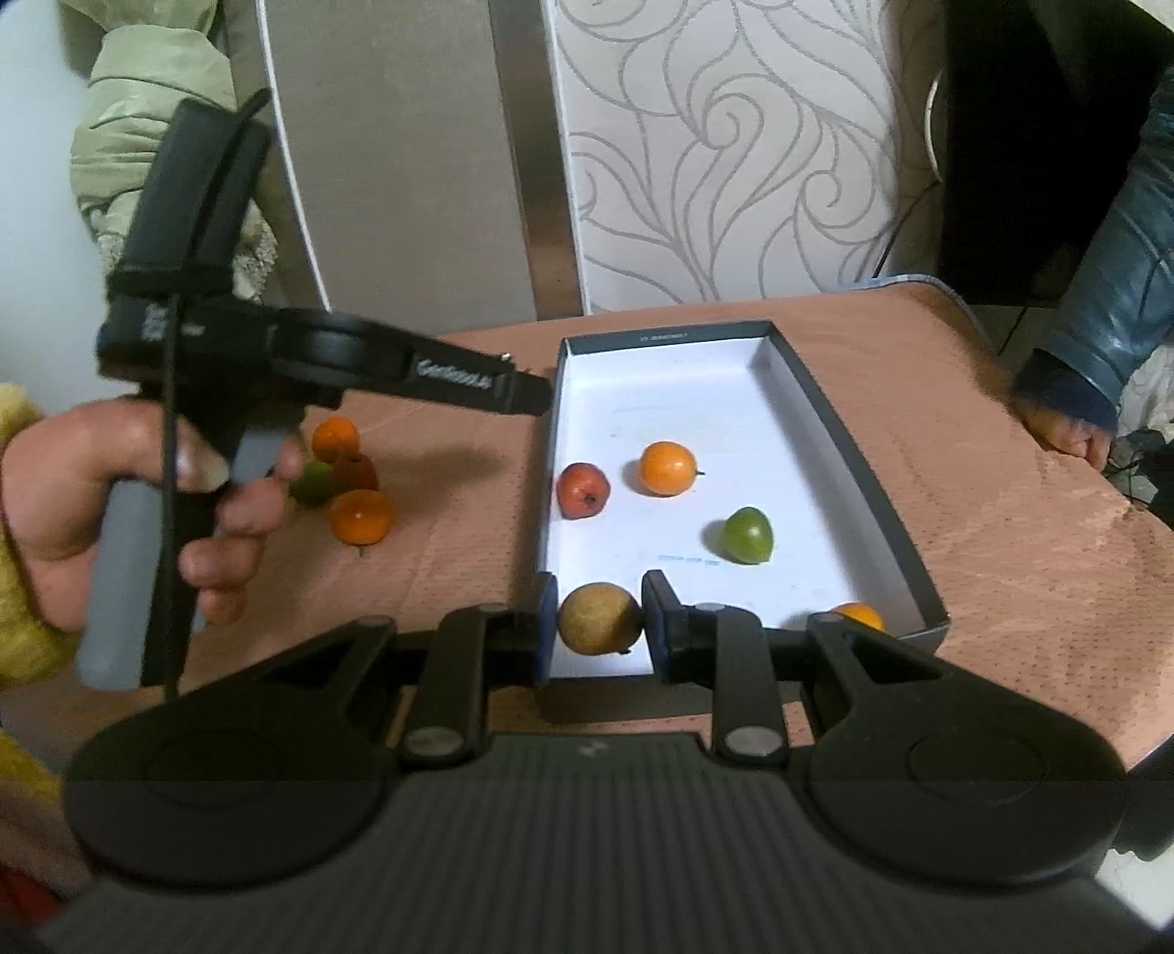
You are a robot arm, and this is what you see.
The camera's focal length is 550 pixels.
The 3D distance between the green fruit at 748,538 and the red fruit at 580,488 comes to 10 centimeters.
The green fruit at 748,538 is approximately 3 centimeters in width.
Between the red fruit at 580,488 and the brown fruit at 601,621, the one more in the foreground is the brown fruit.
